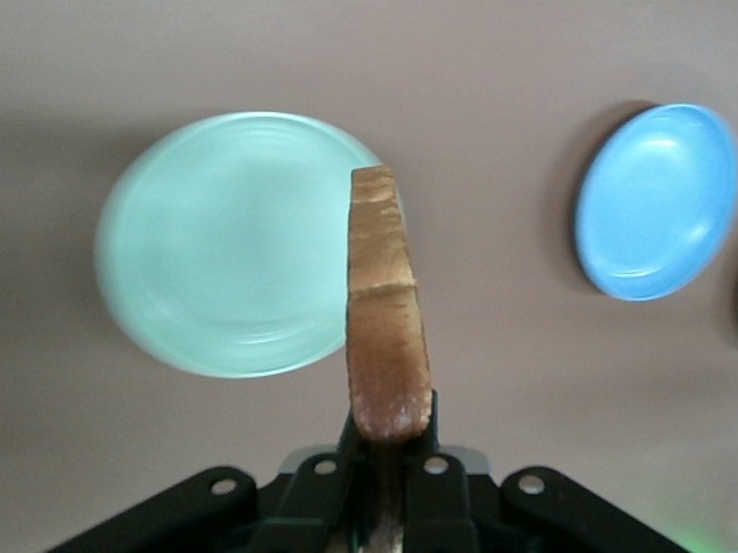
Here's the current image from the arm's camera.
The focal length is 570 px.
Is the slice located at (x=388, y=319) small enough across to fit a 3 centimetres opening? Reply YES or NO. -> YES.
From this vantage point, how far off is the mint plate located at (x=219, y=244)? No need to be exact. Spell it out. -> Forty-one centimetres.
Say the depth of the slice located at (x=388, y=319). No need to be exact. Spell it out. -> Thirteen centimetres.
